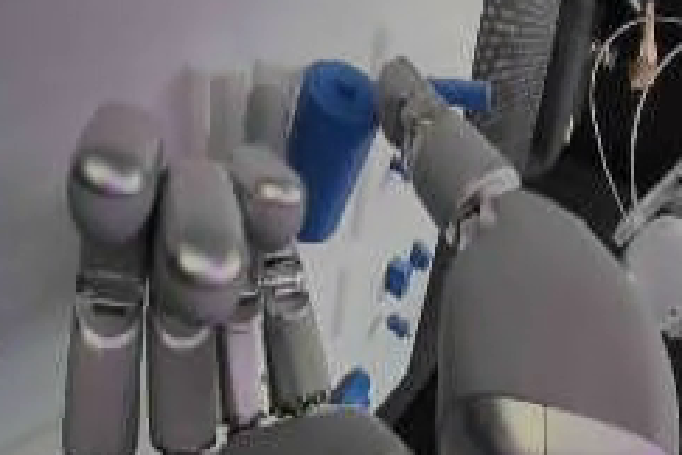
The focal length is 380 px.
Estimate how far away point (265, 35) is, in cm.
14.7
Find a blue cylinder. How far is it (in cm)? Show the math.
Location: (332, 130)
Edge pixels: (290, 144), (362, 160)
Apparent size = √((362 - 290)² + (160 - 144)²) = 74 px
Actual size ≈ 3.0 cm
Distance from the camera = focal length · actual size / apparent size = 380 · 3.0 / 74 = 15.4 cm
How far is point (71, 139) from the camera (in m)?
0.103
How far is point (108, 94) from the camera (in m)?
0.107
